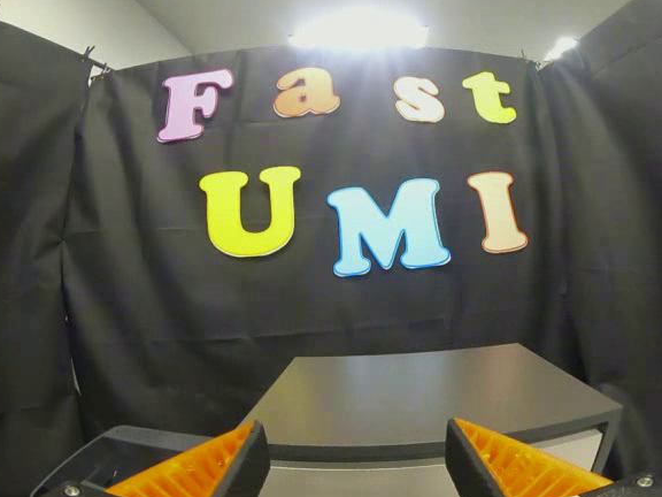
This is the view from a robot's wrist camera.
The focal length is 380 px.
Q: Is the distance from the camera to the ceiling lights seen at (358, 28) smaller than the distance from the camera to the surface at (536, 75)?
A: No
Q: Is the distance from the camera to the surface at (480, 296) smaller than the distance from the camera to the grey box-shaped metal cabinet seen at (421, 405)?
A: No
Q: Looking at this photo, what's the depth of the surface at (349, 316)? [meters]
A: 1.100 m
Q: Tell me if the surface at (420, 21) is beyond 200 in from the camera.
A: No
